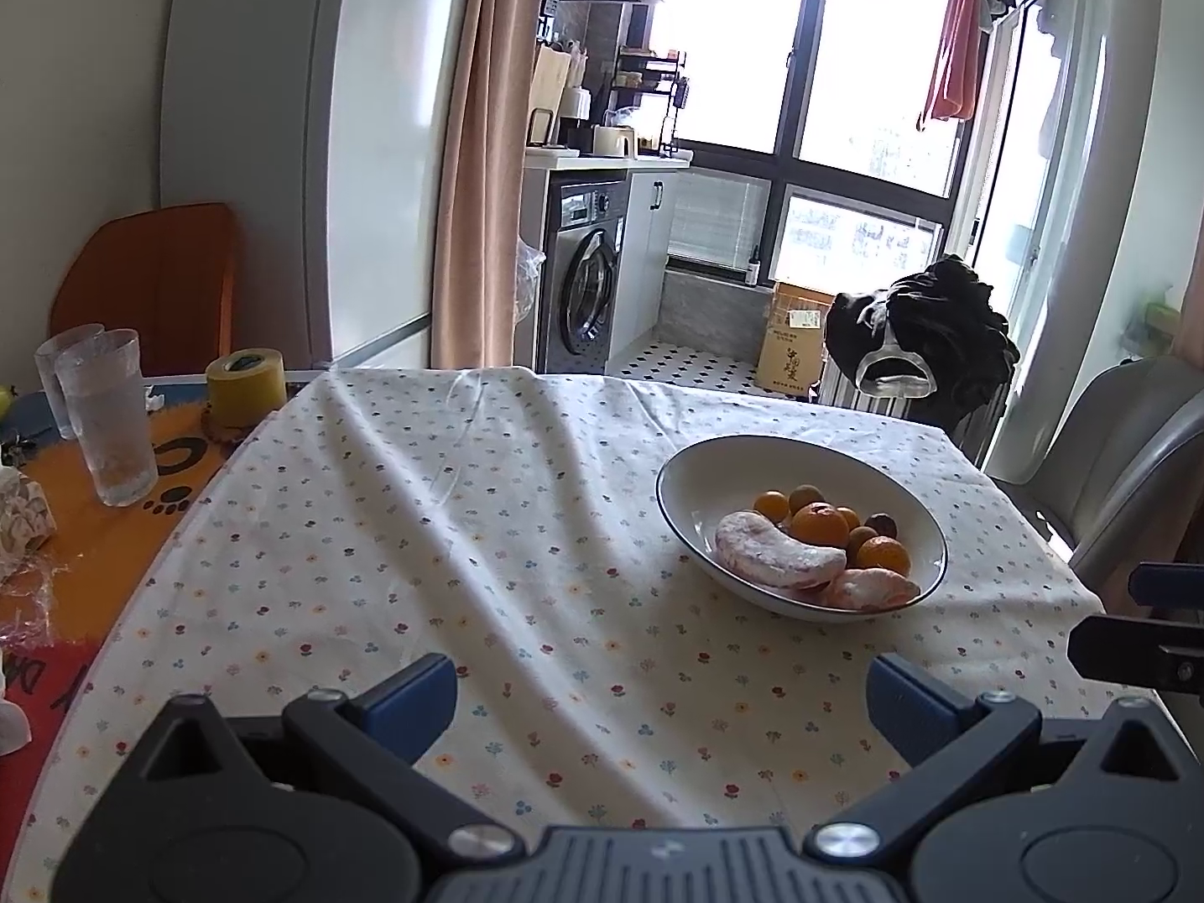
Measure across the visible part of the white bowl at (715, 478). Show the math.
Real size ≈ 20.2 cm
Edges: (657, 482), (942, 577)
Size in the image = √((942 − 657)² + (577 − 482)²) = 300 px
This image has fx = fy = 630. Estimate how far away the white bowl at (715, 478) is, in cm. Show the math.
Distance = focal length × real size ÷ size in the image = 630 × 20.2 ÷ 300 = 42.4 cm
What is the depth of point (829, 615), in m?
0.34
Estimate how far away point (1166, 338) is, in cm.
103.3
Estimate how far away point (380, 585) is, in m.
0.34
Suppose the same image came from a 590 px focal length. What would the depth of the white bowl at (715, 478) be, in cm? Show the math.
Distance = focal length × real size ÷ size in the image = 590 × 20.2 ÷ 300 = 39.7 cm
